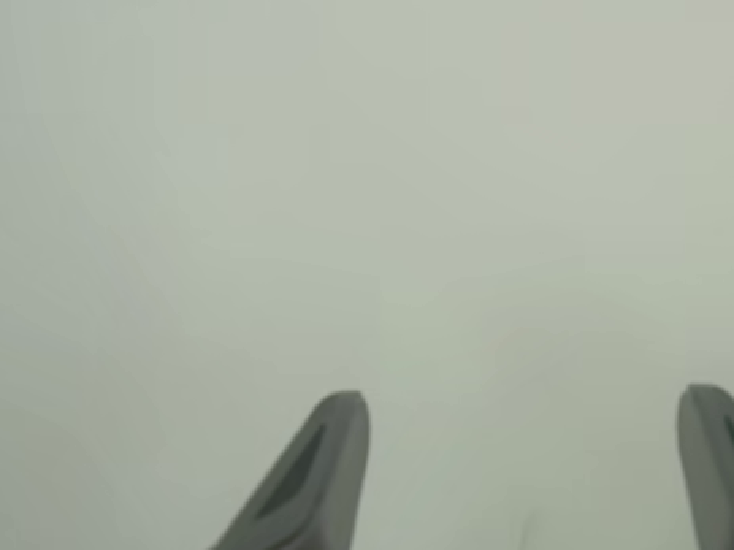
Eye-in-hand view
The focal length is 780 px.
Q1. How far from the camera would you say point x=561, y=217 is? I need it in mm.
A1. 546

Q2. How far from the camera would you say point x=558, y=233 is? I need it in mm.
A2. 549

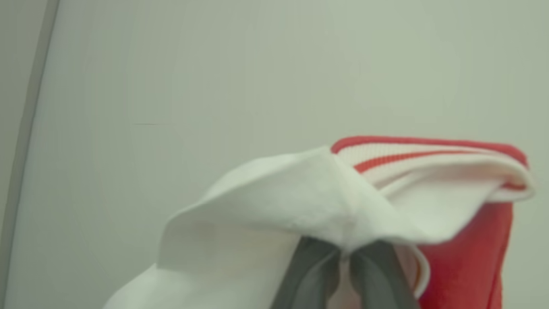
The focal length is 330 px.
Q3. How far from the camera would you say point x=77, y=61 is? I need it in mm.
A3. 985

Q4. How far from the camera would you say point x=243, y=81 is? I need it in mm.
A4. 833

